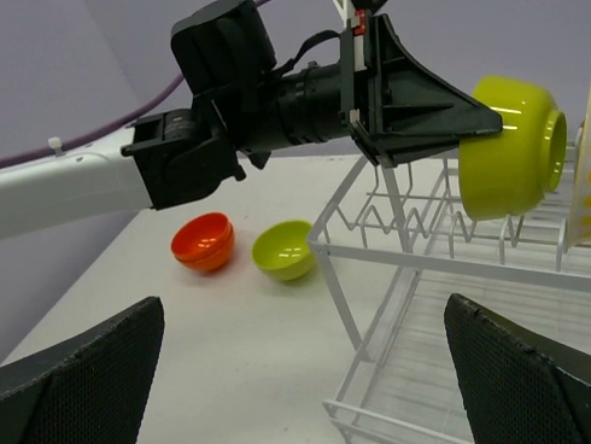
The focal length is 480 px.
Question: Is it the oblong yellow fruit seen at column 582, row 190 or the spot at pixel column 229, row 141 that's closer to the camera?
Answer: no oblong yellow fruit in view

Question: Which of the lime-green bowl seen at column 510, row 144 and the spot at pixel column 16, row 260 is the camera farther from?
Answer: the spot at pixel column 16, row 260

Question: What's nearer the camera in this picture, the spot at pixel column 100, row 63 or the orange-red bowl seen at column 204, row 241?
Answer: the orange-red bowl seen at column 204, row 241

